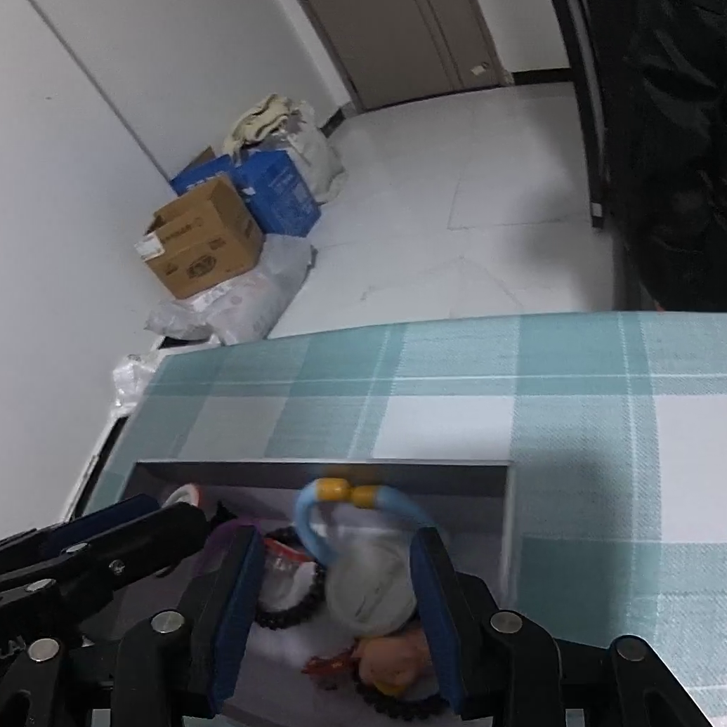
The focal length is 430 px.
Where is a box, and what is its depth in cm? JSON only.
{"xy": [204, 237], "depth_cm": 94.4}
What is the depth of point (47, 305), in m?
0.825
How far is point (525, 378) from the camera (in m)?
0.210
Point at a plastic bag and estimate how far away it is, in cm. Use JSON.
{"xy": [243, 307], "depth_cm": 98.0}
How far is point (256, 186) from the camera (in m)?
1.053
